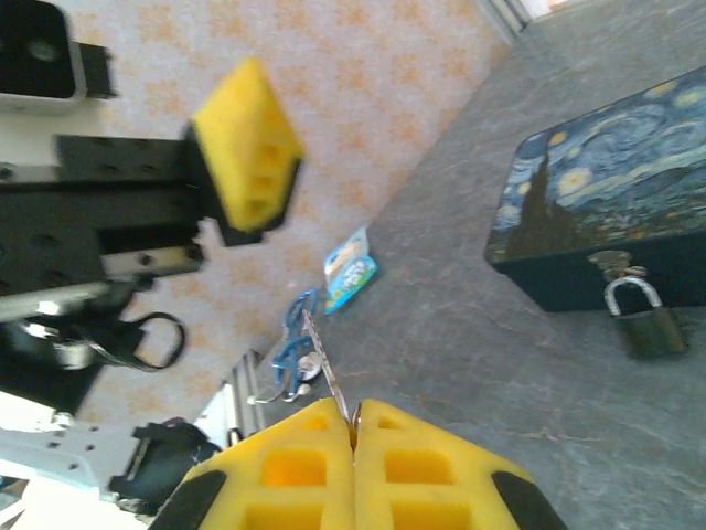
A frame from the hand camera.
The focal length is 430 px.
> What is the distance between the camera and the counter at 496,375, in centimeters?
Somewhere near 33.9 cm.
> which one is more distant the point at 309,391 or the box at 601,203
Looks like the point at 309,391.
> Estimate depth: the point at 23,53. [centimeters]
Estimated at 17.4 cm.
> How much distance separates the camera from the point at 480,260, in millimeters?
Around 435 mm.
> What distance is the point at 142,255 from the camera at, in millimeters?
Around 179 mm.
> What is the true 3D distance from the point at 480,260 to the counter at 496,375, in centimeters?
That's roughly 13.4 cm.
